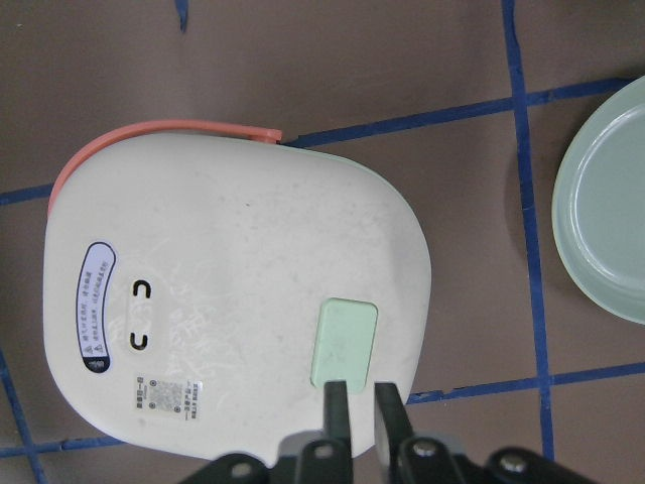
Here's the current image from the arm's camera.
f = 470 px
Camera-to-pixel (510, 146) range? about 0.371 metres
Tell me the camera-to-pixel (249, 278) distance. about 0.208 metres
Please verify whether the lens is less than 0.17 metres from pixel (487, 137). nope
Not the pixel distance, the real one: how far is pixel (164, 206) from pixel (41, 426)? about 0.358 metres
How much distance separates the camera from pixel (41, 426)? about 0.435 metres
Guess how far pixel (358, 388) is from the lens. about 0.217 metres
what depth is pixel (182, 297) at about 0.210 metres
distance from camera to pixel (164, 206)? about 0.206 metres
